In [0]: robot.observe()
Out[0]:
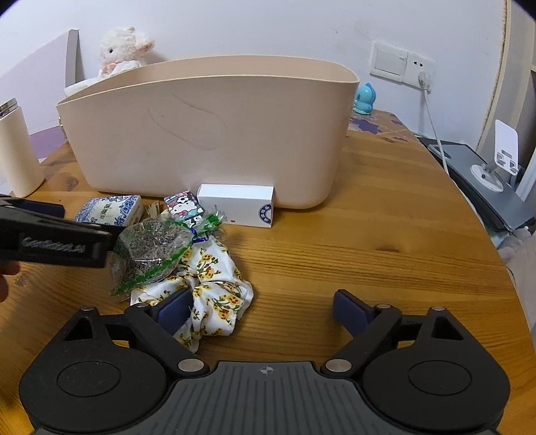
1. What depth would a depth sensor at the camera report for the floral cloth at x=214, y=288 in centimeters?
Looking through the camera, the floral cloth at x=214, y=288 is about 12.7 cm away.
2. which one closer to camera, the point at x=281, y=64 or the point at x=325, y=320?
The nearer to the camera, of the point at x=281, y=64 and the point at x=325, y=320, is the point at x=325, y=320.
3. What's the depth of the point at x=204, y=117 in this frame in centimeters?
The point at x=204, y=117 sits 15.4 cm from the camera.
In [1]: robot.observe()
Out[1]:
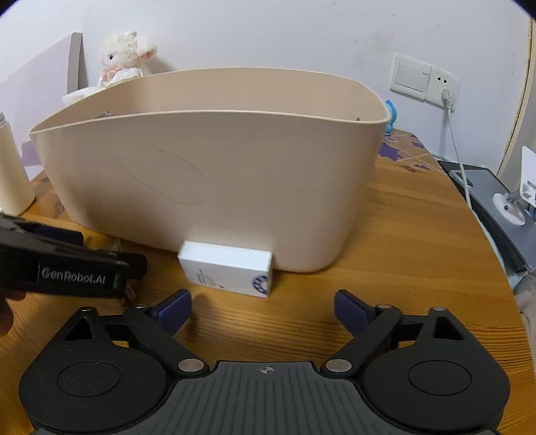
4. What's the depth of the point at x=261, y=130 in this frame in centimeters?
Seen from the camera, the point at x=261, y=130 lies at a depth of 9.9 cm.
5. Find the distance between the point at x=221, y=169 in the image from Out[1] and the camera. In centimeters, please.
The camera sees the point at x=221, y=169 in the image from Out[1] at a depth of 11.8 cm.
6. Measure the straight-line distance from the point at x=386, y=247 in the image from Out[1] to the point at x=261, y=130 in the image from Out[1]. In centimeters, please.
The distance from the point at x=386, y=247 in the image from Out[1] to the point at x=261, y=130 in the image from Out[1] is 16.3 cm.
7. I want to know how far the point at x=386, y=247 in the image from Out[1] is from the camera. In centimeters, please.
In camera coordinates, the point at x=386, y=247 in the image from Out[1] has a depth of 20.6 cm.
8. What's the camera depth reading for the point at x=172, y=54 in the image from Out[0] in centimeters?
The point at x=172, y=54 in the image from Out[0] lies at roughly 46.6 cm from the camera.
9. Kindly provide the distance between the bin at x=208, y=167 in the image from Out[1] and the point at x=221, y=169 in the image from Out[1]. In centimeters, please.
A string stretched from the bin at x=208, y=167 in the image from Out[1] to the point at x=221, y=169 in the image from Out[1] would measure 0.7 cm.
